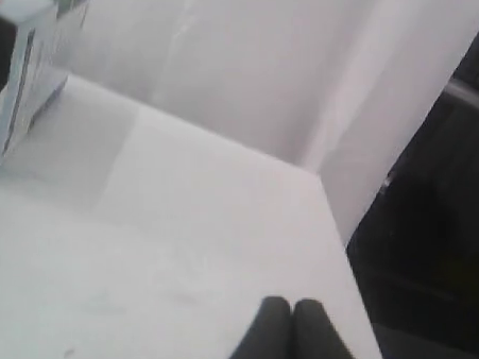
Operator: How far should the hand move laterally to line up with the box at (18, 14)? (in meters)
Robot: 0.203 meters to the left
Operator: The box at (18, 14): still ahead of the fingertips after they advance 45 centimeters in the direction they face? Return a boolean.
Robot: false
